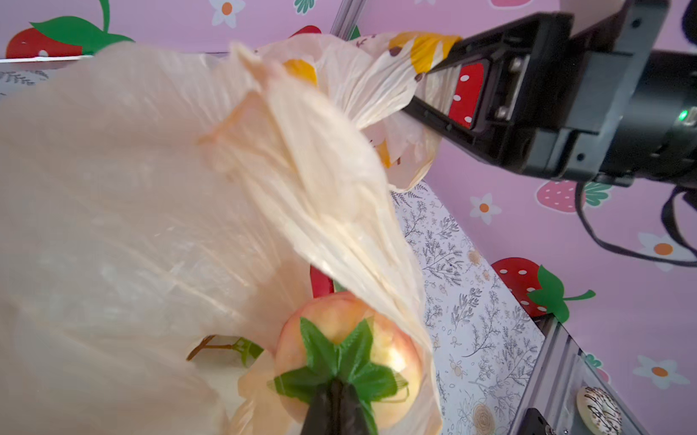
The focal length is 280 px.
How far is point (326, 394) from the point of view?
8.2 centimetres

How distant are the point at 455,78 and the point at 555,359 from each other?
0.569m

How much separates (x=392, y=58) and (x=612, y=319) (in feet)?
2.057

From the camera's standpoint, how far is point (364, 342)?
0.091 meters

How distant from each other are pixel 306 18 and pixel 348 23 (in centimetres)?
10.3

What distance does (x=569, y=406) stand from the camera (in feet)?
1.578

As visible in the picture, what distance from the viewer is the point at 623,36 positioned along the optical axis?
11.8 cm

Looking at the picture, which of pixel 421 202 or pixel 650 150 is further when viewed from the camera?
pixel 421 202

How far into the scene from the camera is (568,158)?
0.432 feet

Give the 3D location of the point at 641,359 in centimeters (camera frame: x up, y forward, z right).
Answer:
(-23.5, 51.2, 51.5)

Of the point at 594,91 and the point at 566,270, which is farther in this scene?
the point at 566,270

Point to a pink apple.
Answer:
(333,317)

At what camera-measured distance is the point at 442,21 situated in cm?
54.4

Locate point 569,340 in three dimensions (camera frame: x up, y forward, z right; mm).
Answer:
(-229, 567, 434)

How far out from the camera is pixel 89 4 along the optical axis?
1.177ft

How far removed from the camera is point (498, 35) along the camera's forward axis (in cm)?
15.1

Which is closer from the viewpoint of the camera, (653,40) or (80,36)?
(653,40)

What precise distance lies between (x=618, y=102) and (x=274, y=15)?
0.578 m
